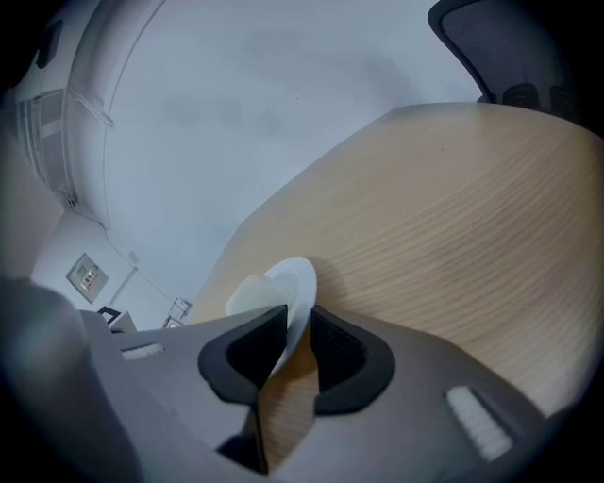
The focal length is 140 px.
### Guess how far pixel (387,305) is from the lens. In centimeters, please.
8.7 cm

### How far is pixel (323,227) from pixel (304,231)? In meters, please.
0.041 m

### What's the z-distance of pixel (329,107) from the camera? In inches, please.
16.9 in

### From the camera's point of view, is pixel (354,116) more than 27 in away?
no

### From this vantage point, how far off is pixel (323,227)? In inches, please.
8.1 in

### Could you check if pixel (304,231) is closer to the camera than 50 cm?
yes

